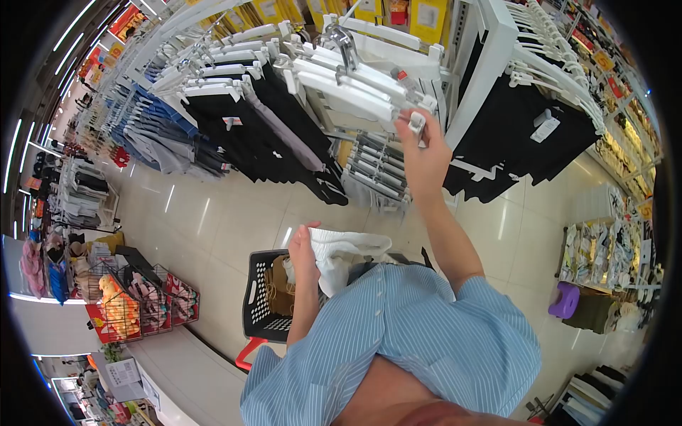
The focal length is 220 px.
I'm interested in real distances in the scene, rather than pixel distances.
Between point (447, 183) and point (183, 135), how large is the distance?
1.39 metres

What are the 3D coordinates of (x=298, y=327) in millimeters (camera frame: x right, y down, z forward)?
(-85, 251, 426)

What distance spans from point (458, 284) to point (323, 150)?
0.65 meters

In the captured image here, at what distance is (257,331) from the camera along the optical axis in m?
0.95

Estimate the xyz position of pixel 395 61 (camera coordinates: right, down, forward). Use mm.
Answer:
(132, -344, 397)

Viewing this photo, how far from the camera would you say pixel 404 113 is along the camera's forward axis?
29.2cm

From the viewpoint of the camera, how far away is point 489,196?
0.81 metres

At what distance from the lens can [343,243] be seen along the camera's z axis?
1.636 feet

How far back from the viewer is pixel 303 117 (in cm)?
61.9

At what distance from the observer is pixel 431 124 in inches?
10.22

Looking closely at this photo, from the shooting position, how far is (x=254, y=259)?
112.1 cm

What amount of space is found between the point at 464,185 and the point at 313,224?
0.70m

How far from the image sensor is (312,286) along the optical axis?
0.43 metres

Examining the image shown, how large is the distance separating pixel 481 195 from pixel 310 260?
83.4 centimetres

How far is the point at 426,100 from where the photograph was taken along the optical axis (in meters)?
0.29

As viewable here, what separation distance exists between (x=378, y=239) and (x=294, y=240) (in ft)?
0.82

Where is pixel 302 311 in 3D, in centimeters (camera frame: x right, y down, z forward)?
(-7.4, 21.2, 43.1)
